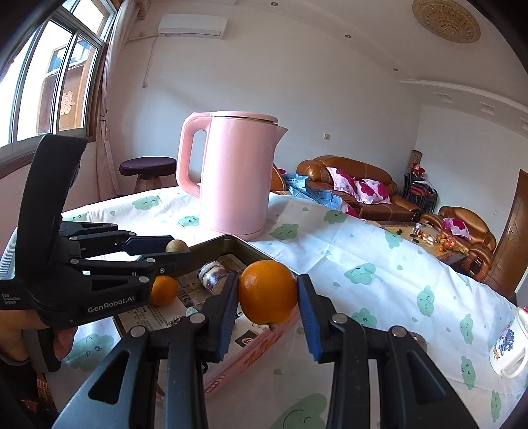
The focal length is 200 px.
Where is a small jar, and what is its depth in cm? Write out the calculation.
Pixel: (213, 275)
Edge pixels: (203, 287), (223, 266)
Size in pixels = √((223 − 203)² + (287 − 266)²) = 29 px
Real size ≈ 3.5 cm
Depth = focal length × real size ÷ size in pixels = 200 × 3.5 ÷ 29 = 24.1 cm
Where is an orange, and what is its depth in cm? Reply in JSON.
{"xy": [267, 291], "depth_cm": 10.6}
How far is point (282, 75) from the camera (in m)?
2.067
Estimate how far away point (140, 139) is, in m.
1.855
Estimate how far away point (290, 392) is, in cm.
14.2
